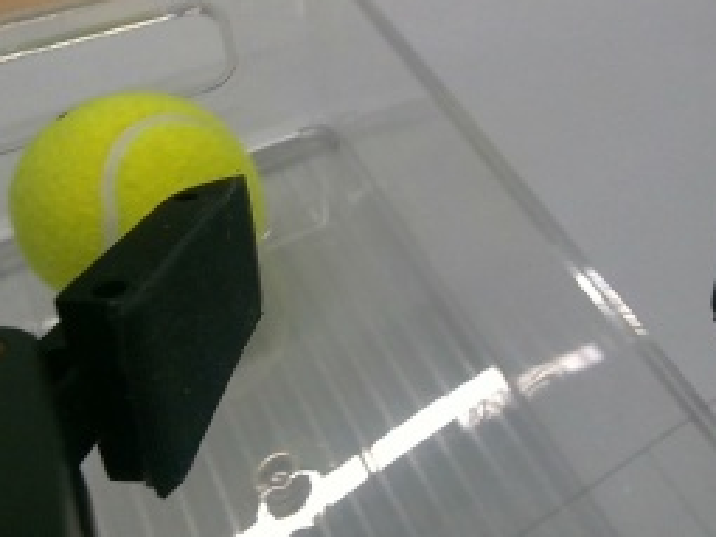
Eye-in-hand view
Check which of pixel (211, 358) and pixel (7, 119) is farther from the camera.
pixel (7, 119)
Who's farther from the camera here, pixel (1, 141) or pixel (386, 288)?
pixel (1, 141)
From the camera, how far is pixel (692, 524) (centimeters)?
~16.6 cm
